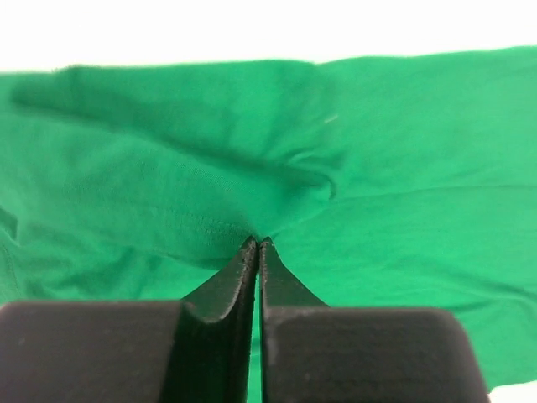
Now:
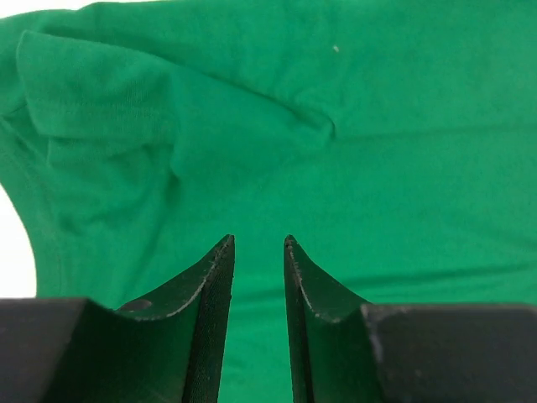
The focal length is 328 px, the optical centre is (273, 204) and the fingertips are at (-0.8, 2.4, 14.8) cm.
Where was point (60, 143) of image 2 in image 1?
[27, 221]
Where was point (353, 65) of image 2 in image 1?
[347, 132]
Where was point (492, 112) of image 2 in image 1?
[468, 175]
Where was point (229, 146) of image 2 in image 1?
[219, 213]
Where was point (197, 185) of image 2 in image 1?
[182, 252]
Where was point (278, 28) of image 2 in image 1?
[272, 96]
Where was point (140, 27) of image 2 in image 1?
[123, 97]
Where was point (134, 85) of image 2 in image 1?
[113, 168]
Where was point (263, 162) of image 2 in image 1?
[256, 226]
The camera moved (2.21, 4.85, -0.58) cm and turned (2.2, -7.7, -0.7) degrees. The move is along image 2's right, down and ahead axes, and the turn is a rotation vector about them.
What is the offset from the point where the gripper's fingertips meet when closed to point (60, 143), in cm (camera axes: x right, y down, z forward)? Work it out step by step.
Match in image 1: (27, 221)
Lens distortion: small
With the camera's turn undone = (27, 221) rotated by (-2.2, 7.7, 0.7) degrees = (89, 229)
Parallax in y = 229 - 143 = 86 px
Pixels from centre = 229 - 204 = 25 px
Depth = (focal length * move down - pixels from centre * move ahead) / parallax = (328 * 4.85 - 25 * (-0.58)) / 86 = (1590.8 - (-14.5)) / 86 = 1605.3 / 86 = 18.7 cm
Right of the camera: about -12.4 cm
Down from the camera: about -3.5 cm
Offset = (right, down, depth) - fingertips = (-12.4, -3.5, 18.7) - (-0.8, 2.4, 14.8) = (-11.6, -5.9, 3.9) cm
Between the fingers? no
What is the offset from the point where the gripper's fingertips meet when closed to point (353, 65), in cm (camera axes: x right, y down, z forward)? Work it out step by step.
Match in image 1: (347, 132)
Lens distortion: small
With the camera's turn undone = (347, 132) rotated by (-2.2, 7.7, 0.7) degrees = (395, 144)
Parallax in y = 144 - 65 = 79 px
Pixels from centre = 144 - 204 = -60 px
Depth = (focal length * move down - pixels from centre * move ahead) / parallax = (328 * 4.85 - (-60) * (-0.58)) / 79 = (1590.8 - 34.8) / 79 = 1556 / 79 = 19.7 cm
Right of the camera = (x - centre x) * depth / focal length = (353 - 273) * 19.7 / 328 = 4.8 cm
Down from the camera = (y - centre y) * depth / focal length = (65 - 204) * 19.7 / 328 = -8.3 cm
Offset = (right, down, depth) - fingertips = (4.8, -8.3, 19.7) - (-0.8, 2.4, 14.8) = (5.6, -10.7, 4.9) cm
Between the fingers? no
